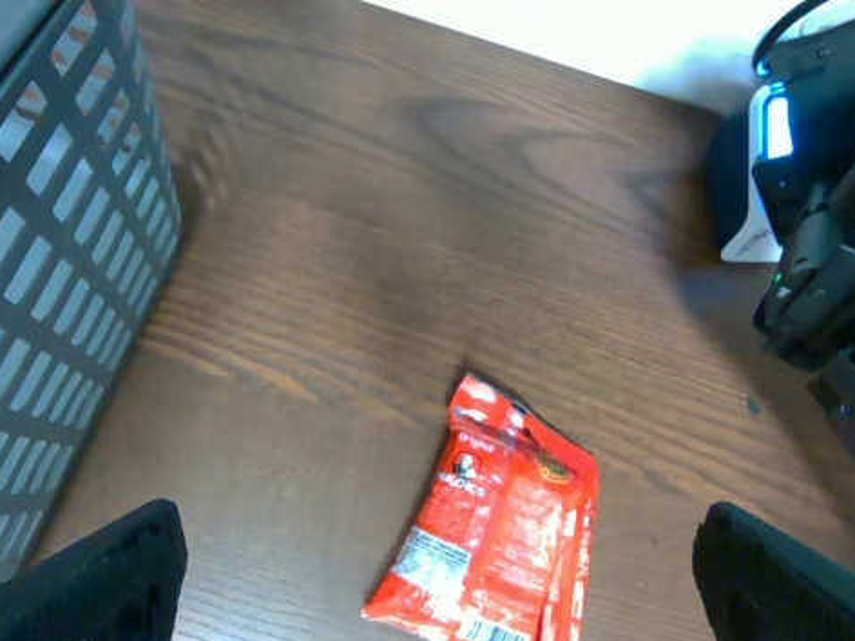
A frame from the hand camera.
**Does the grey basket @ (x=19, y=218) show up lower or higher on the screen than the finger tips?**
In the picture, the grey basket @ (x=19, y=218) appears higher than the finger tips.

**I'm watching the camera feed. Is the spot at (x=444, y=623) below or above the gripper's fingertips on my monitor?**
In the shot, the spot at (x=444, y=623) is below the gripper's fingertips.

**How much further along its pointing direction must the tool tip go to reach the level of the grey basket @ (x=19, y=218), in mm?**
Something like 126 millimeters.

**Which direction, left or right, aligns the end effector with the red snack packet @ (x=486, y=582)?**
That's right.

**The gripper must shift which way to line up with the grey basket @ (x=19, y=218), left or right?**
I'd say left.

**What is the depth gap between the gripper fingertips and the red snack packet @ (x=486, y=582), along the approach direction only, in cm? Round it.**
Estimated 19 centimeters.

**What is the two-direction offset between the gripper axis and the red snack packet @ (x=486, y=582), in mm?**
Move the gripper 32 millimeters to the right and 229 millimeters down.

